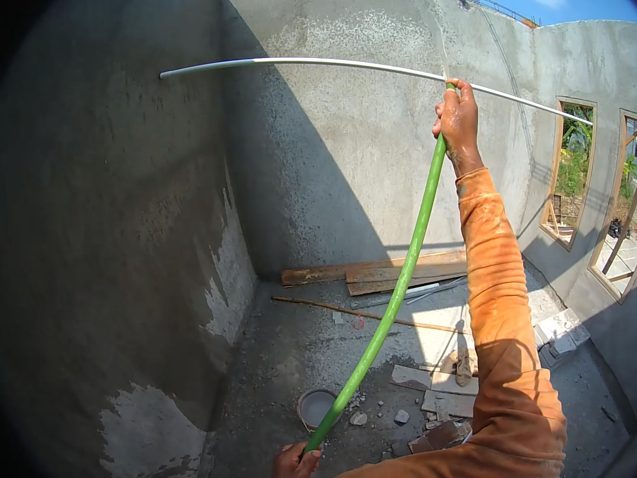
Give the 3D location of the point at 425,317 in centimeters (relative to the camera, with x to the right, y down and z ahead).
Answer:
(97.9, 73.2, 202.6)

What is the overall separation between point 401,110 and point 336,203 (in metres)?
1.048

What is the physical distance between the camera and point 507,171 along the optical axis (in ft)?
6.818

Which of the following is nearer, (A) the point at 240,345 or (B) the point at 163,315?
(B) the point at 163,315

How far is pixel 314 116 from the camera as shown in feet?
6.165

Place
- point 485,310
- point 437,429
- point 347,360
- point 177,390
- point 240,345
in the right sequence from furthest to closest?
point 240,345 > point 347,360 > point 437,429 > point 177,390 > point 485,310

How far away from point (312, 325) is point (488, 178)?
2.061 metres

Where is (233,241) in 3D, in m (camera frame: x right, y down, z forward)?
(-0.747, 0.018, 2.065)

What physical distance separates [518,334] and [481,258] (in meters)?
0.129

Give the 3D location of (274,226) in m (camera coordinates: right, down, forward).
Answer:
(-0.419, -0.122, 2.331)

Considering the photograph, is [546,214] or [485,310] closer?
[485,310]

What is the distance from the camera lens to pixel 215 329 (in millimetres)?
1561

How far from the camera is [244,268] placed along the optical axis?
2.222 metres

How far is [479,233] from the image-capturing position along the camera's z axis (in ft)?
0.993

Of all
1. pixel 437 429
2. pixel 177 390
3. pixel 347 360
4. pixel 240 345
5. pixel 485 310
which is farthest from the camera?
pixel 240 345

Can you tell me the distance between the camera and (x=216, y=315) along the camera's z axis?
161.6 centimetres

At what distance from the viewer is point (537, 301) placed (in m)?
1.795

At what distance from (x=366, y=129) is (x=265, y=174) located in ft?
3.170

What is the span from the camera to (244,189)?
2149 mm

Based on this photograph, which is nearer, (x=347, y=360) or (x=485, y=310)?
(x=485, y=310)

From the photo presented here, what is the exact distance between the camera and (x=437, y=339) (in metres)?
1.782

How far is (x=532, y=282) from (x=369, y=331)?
218.1cm

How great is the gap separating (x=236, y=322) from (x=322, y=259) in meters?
1.080
